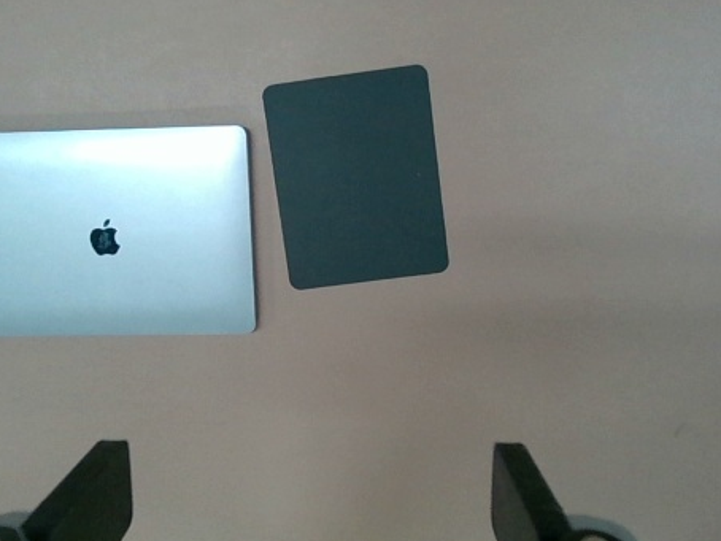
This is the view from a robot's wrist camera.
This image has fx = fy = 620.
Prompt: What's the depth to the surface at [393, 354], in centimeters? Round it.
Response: 65

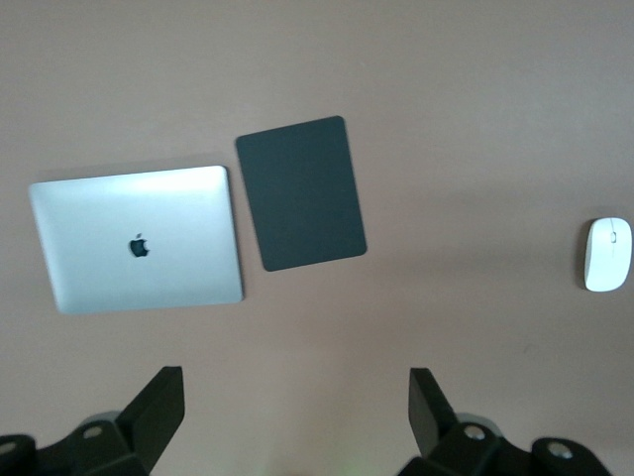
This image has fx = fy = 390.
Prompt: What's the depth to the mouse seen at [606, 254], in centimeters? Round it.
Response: 56

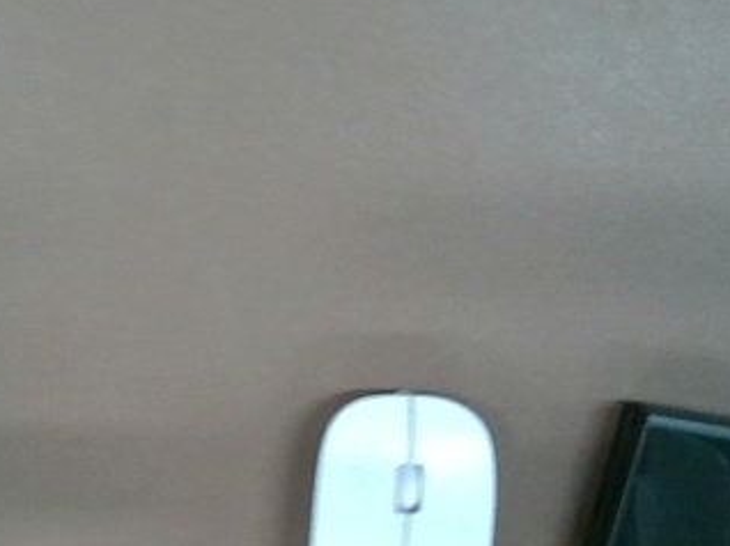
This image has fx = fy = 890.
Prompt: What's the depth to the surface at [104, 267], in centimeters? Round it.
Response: 27

